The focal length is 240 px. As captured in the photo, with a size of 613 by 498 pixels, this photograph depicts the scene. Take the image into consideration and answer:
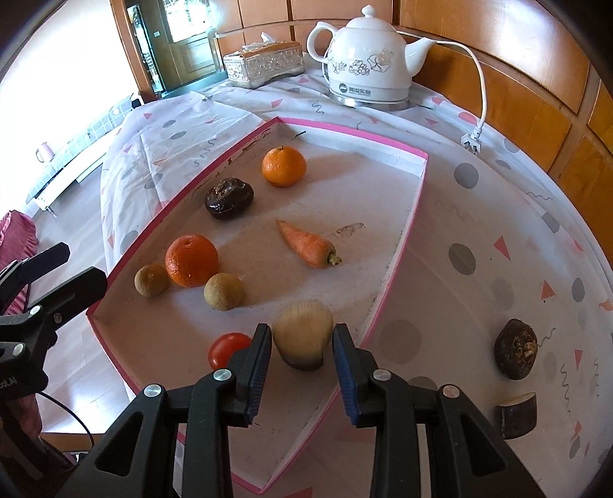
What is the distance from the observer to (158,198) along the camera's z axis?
9.25 inches

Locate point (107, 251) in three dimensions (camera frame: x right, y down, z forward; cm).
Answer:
(-26.4, -2.2, 24.1)

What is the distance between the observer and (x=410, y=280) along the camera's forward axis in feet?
0.529

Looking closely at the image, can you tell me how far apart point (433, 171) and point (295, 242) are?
0.601 feet

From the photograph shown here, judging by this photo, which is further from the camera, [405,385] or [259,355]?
[259,355]

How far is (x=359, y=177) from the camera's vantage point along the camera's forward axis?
216 mm

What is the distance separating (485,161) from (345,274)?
0.296 m

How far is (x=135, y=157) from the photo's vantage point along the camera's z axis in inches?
12.36

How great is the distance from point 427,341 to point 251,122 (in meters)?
0.352

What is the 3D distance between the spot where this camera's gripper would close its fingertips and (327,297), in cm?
3.7

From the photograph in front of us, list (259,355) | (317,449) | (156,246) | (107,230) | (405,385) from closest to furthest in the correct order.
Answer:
(405,385) → (259,355) → (317,449) → (156,246) → (107,230)

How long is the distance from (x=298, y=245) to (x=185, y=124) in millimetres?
393

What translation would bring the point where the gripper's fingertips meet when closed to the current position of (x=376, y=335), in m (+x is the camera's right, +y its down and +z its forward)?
(0.048, 0.008, 0.015)

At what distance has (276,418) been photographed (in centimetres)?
12.0

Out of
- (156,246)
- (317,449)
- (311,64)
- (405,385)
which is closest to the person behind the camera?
(405,385)

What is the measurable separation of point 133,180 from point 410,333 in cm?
38.9

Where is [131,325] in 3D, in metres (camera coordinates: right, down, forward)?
(-0.141, 0.049, 0.155)

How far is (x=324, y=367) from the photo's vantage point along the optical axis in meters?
0.134

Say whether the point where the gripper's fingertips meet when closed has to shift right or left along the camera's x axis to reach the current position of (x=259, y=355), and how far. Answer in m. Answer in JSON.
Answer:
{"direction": "left", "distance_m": 0.018}

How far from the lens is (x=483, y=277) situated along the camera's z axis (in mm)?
159

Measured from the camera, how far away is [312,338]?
10.8 cm

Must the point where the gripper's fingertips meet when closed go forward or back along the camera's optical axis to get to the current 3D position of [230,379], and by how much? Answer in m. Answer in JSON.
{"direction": "back", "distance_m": 0.056}

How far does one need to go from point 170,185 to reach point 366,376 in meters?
0.284

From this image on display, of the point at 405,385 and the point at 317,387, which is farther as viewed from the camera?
the point at 317,387

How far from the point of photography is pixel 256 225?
19.5cm

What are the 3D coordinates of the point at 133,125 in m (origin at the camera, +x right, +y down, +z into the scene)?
(-0.414, -0.348, 0.391)
